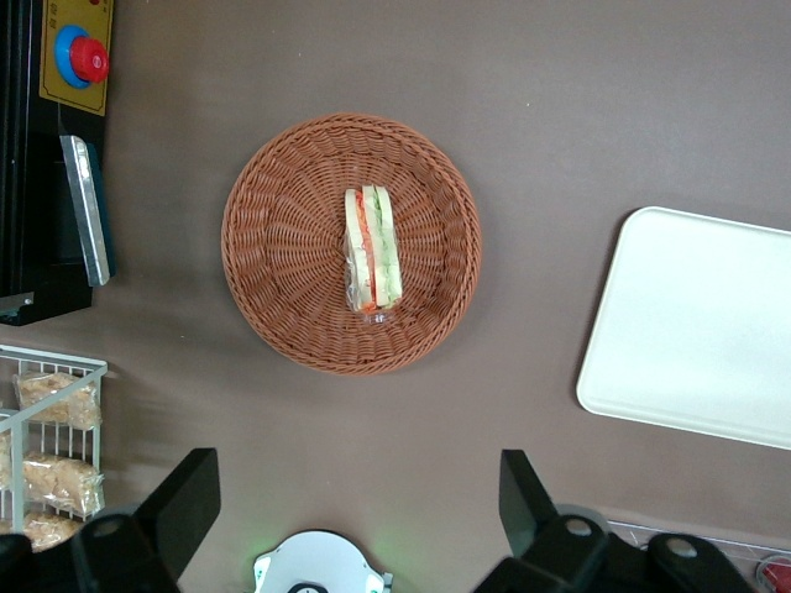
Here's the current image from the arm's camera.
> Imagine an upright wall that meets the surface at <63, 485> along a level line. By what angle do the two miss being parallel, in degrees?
81 deg
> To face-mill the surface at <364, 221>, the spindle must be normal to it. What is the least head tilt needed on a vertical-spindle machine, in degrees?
36 deg
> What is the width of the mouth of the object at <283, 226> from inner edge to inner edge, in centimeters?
27.6 cm
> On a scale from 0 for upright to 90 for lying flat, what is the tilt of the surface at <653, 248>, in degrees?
90 deg
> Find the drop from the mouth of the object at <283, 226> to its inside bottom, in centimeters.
4.7 cm
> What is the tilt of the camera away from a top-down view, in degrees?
12 deg
